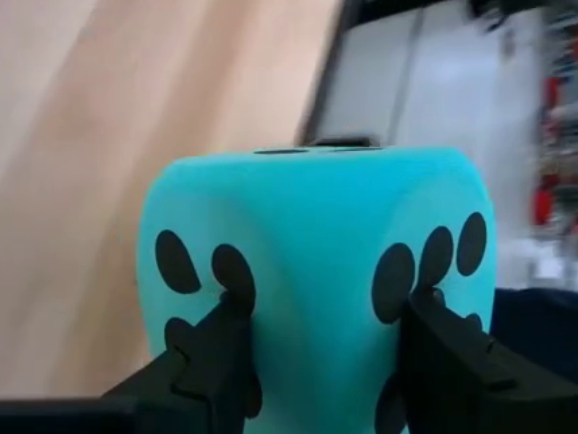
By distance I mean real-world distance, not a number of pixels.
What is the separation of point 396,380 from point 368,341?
13 millimetres

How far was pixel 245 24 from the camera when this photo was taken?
246 millimetres

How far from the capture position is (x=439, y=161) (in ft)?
0.335

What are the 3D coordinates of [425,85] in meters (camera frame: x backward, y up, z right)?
(-2.910, 0.860, 0.891)

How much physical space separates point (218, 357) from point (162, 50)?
16.9cm

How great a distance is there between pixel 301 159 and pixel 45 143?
113 millimetres

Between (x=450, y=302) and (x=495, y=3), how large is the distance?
0.637 meters

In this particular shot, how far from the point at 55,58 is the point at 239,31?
0.110m

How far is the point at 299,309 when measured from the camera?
0.264 ft

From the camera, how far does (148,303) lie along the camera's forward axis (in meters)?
0.124

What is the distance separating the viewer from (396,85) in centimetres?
257.9

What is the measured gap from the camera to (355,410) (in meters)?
0.084

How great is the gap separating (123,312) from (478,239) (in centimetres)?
14.0

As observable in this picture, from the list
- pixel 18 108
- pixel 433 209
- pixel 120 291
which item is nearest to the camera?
pixel 433 209

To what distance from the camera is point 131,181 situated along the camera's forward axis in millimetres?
185

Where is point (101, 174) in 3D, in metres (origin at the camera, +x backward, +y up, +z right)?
(-0.174, 0.017, -0.075)

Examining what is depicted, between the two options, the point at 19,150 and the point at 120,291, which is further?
the point at 120,291

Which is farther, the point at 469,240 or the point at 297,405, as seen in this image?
the point at 469,240

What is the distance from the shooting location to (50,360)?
156 mm

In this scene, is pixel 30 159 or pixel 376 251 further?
pixel 30 159

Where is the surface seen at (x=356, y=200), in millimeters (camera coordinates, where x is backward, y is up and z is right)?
(-85, 3, 13)

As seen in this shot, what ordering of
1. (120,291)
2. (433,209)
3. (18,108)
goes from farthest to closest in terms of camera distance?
(120,291), (18,108), (433,209)

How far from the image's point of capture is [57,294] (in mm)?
158
